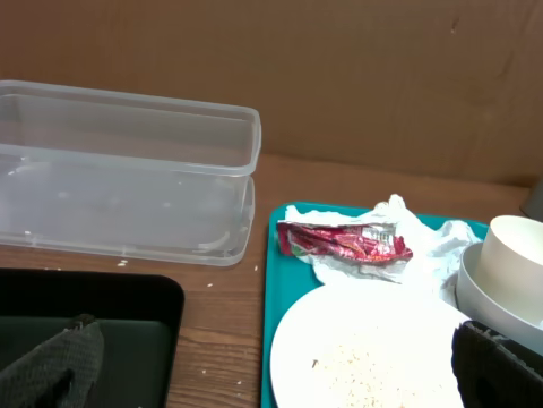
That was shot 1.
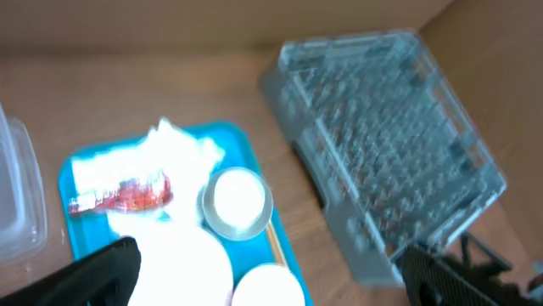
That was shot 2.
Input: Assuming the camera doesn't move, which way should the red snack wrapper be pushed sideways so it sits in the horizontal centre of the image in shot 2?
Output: right
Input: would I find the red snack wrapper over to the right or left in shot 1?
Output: right
